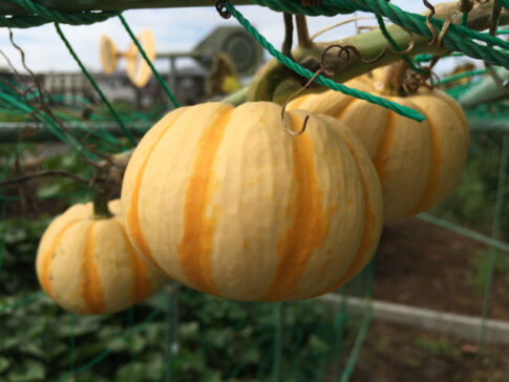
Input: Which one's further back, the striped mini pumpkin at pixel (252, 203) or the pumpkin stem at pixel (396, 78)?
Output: Ranking the striped mini pumpkin at pixel (252, 203) and the pumpkin stem at pixel (396, 78) by depth, the farther comes out as the pumpkin stem.
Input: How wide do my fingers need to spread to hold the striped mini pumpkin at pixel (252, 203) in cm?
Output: Measured across, the striped mini pumpkin at pixel (252, 203) comes to 9.2 cm.
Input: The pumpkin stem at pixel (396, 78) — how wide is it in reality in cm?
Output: Width-wise, the pumpkin stem at pixel (396, 78) comes in at 0.9 cm.
